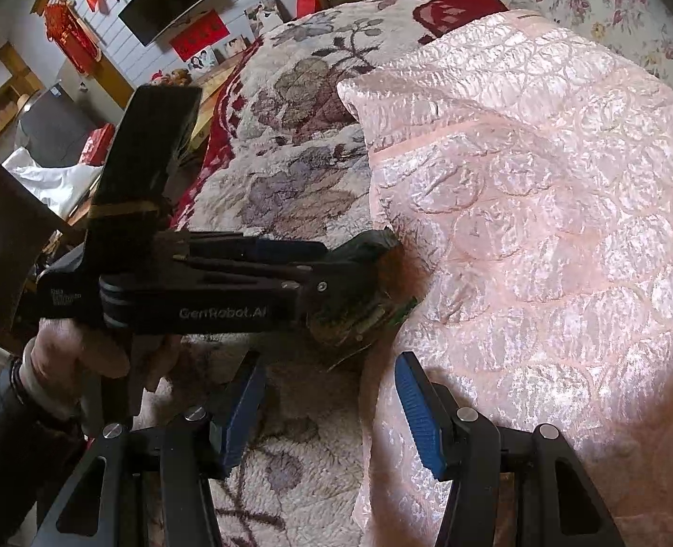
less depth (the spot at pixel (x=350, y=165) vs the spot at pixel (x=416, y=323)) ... the spot at pixel (x=416, y=323)
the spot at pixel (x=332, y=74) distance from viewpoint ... 313 mm
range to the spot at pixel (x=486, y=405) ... 91 mm
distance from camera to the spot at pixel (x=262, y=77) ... 364 mm
